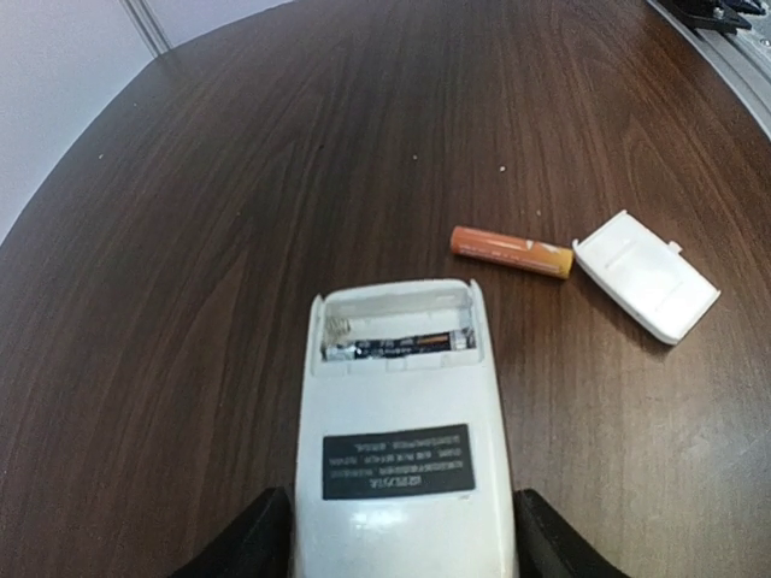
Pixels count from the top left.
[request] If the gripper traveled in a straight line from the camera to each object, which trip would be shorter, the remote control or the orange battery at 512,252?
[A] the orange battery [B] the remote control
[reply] [B] the remote control
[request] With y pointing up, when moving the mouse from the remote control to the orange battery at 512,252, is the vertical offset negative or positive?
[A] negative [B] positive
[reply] [B] positive
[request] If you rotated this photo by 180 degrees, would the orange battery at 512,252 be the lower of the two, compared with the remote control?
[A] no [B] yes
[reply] [B] yes
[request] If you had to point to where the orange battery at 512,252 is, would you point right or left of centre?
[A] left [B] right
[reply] [B] right
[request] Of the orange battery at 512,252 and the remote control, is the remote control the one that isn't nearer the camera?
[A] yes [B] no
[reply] [B] no
